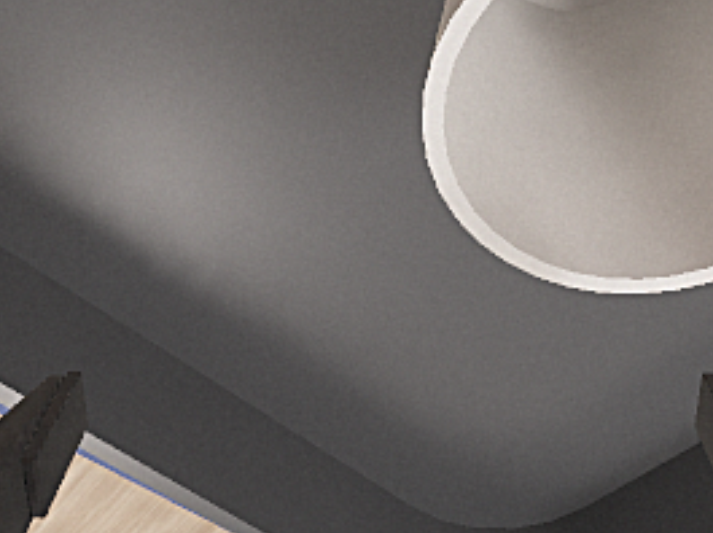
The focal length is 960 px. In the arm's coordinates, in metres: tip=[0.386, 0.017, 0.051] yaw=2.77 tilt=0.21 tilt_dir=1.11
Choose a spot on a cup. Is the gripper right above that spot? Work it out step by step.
Cup: at (649, 60)
Going straight down, the gripper lands at: (404, 17)
Offset right in the image: about 0.050 m
Offset up in the image: about 0.004 m
Image right, in the arm's axes = (cos(yaw), sin(yaw)) = (cos(2.77), sin(2.77)) = (-0.932, 0.363)
Image up, in the arm's axes = (-sin(yaw), cos(yaw)) = (-0.363, -0.932)
Move = offset right * image right + offset up * image up = 0.050 * (-0.932, 0.363) + 0.004 * (-0.363, -0.932) = (-0.048, 0.014) m
Target = tip + move = (0.386, 0.017) + (-0.048, 0.014) = (0.338, 0.031) m
Distance to move = sqrt((-0.048)^2 + 0.014^2) = 0.050 m
Lined up (within 0.02 m)? 0.050 >= 0.02, so no
